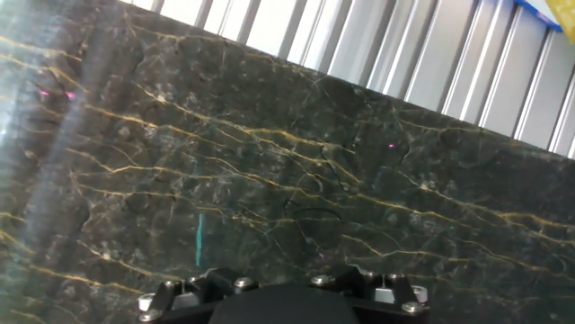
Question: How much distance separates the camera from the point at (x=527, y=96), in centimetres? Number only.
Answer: 40.3

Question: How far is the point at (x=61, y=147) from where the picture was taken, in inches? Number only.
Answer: 14.0

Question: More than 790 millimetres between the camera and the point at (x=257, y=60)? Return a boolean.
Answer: false

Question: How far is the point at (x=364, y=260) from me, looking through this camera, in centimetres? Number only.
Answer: 38.4

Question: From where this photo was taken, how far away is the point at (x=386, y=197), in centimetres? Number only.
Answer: 38.6

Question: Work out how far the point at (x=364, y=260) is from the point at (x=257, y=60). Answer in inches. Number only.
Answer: 8.3

